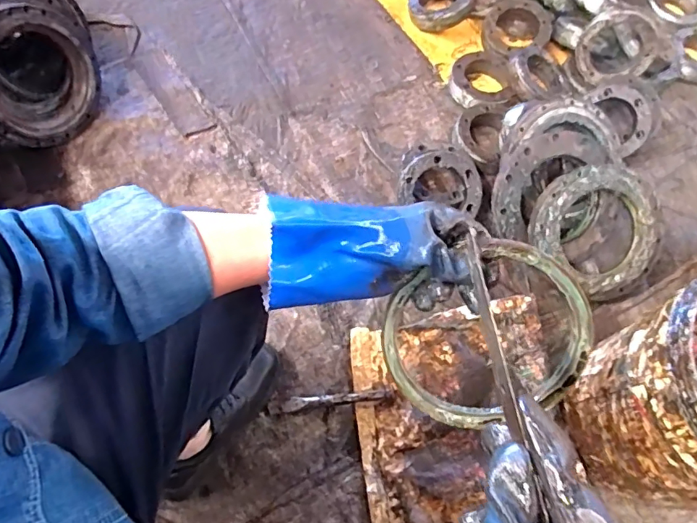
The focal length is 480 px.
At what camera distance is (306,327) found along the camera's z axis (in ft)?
2.799

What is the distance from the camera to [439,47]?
117.6 centimetres

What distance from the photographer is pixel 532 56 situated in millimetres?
1070

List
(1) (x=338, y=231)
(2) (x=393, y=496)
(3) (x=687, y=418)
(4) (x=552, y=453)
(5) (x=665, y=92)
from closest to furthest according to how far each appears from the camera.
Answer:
(4) (x=552, y=453), (1) (x=338, y=231), (3) (x=687, y=418), (2) (x=393, y=496), (5) (x=665, y=92)

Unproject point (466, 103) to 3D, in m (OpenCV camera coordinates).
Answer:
(0.262, -0.351, 1.071)

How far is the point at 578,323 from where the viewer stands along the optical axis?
450 mm

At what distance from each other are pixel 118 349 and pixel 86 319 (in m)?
0.091

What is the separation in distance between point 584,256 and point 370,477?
558 mm

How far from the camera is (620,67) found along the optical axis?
1.046 m

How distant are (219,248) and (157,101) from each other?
0.822 m

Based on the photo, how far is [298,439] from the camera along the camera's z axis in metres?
0.764

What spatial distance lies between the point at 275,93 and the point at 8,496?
984 millimetres

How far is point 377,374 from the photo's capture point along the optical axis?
80.8 centimetres

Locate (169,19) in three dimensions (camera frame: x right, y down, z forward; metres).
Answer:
(-0.441, -0.596, 1.186)

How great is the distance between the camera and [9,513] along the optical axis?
0.247 m

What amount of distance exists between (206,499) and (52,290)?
21.42 inches

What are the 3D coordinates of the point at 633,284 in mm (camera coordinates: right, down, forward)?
(519, 42, 878)

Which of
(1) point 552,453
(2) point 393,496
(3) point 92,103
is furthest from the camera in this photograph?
(3) point 92,103

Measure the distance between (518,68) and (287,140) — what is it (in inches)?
20.50

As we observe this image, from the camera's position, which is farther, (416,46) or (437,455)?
(416,46)

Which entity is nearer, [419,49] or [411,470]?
[411,470]

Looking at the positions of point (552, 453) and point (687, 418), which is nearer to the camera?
point (552, 453)

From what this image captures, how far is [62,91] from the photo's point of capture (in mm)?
1000
